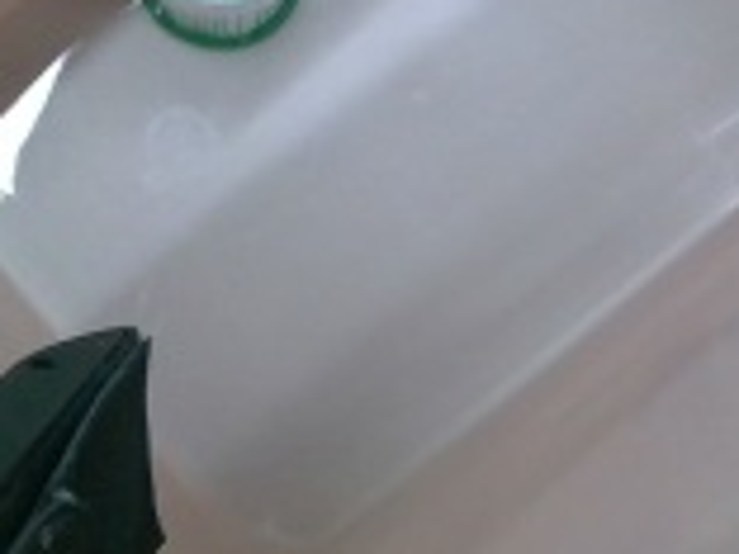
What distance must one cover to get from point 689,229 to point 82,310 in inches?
5.86

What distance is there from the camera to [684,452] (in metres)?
0.170

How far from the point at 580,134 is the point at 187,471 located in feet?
0.411

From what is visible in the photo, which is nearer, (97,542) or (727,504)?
(97,542)

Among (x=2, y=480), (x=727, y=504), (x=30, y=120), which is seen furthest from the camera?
(x=30, y=120)

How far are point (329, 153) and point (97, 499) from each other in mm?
167

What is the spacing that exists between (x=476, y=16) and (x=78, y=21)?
9.2cm

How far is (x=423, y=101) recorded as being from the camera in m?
0.248

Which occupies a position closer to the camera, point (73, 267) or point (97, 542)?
point (97, 542)

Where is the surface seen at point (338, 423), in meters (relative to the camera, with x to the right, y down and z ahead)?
(-0.007, 0.036, 0.248)

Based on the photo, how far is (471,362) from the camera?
25.2 centimetres

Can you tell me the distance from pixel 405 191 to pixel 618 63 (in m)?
0.062

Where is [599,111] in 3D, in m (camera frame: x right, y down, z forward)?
(0.057, -0.041, 0.254)

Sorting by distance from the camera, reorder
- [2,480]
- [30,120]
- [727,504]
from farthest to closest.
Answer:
[30,120] > [727,504] > [2,480]

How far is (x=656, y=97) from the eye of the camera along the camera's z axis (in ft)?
0.838

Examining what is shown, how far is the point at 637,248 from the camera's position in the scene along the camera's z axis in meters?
0.256

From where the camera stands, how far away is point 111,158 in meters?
0.239

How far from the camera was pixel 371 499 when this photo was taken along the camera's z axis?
9.84 inches

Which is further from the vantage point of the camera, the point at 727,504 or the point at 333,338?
the point at 333,338

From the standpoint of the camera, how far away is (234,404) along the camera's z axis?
0.804 ft

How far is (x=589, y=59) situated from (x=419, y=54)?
1.67 inches

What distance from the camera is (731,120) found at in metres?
0.258

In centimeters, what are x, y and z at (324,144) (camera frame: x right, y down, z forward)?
(-1.0, -3.1, 24.5)
